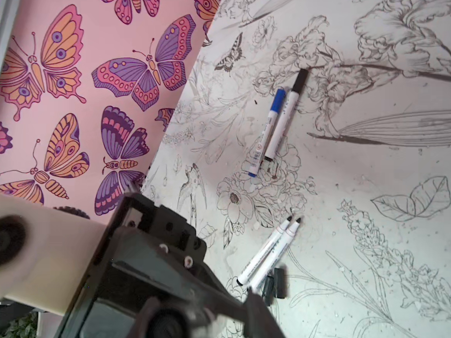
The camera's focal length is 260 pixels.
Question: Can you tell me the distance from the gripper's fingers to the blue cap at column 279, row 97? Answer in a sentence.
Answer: From the fingertips, the distance to the blue cap at column 279, row 97 comes to 36.5 centimeters.

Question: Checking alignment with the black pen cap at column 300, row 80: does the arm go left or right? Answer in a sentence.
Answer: In the photo, the black pen cap at column 300, row 80 is found to the right of the gripper.

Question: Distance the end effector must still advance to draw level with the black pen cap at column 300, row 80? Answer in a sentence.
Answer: For the fingertips to be even with the black pen cap at column 300, row 80, the arm must advance 33.4 centimeters.

